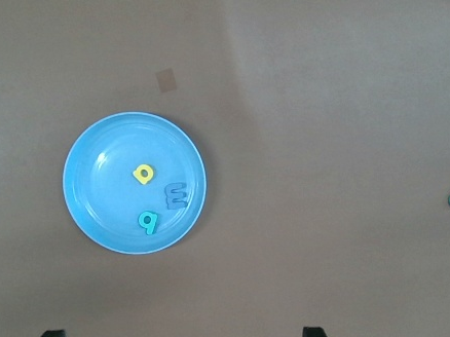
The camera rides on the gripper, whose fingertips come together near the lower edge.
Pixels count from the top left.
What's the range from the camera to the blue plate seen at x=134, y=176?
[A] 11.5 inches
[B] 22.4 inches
B
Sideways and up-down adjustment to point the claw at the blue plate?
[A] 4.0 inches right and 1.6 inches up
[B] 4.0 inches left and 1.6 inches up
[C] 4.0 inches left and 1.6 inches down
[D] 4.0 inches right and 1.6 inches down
B
